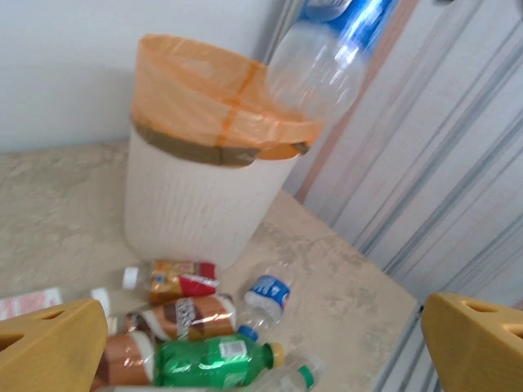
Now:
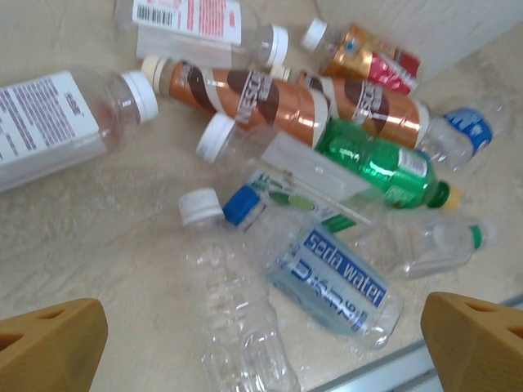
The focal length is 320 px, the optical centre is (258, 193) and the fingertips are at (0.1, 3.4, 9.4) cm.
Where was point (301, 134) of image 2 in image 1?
[135, 377]
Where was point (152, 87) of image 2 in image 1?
out of view
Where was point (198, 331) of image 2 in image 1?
out of view
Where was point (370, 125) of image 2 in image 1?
[194, 331]
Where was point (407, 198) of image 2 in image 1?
[242, 377]
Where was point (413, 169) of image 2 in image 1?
[235, 353]
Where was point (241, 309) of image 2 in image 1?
out of view
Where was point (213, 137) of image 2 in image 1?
out of view
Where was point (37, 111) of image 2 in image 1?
out of view
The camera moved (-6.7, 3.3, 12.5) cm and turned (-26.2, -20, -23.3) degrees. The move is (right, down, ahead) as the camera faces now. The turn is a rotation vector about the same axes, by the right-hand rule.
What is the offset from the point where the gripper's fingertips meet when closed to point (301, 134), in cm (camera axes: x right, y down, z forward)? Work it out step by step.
Match in image 1: (135, 377)
Lens distortion: small
Corrected for the turn = (135, 377) rotated by (26.2, 20, 23.3) degrees = (234, 179)
Parallax in x = 234 - 301 = -67 px
Pixels from centre = 234 - 258 = -24 px
Depth = (focal length * move right - pixels from centre * move ahead) / parallax = (320 * (-6.7) - (-24) * 12.5) / (-67) = (-2144 - (-300)) / (-67) = -1844 / (-67) = 27.5 cm
Right of the camera = (x - centre x) * depth / focal length = (301 - 258) * 27.5 / 320 = 3.7 cm
Down from the camera = (y - centre y) * depth / focal length = (134 - 193) * 27.5 / 320 = -5.1 cm
Offset = (right, down, depth) - fingertips = (3.7, -5.1, 27.5) - (0.1, 3.4, 9.4) = (3.6, -8.5, 18.1) cm
Would closing now pinch that exact spot? no
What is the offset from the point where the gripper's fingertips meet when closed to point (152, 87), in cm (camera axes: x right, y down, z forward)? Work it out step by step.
Match in image 1: out of view, so can't triangulate
Depth ~ 27.3 cm
Right of the camera = (x - centre x) * depth / focal length = (152 - 258) * 27.3 / 320 = -9.0 cm
Down from the camera = (y - centre y) * depth / focal length = (87 - 193) * 27.3 / 320 = -9.0 cm
Offset = (right, down, depth) - fingertips = (-9.0, -9.0, 27.3) - (0.1, 3.4, 9.4) = (-9.1, -12.4, 17.9) cm
Would closing now pinch that exact spot? no
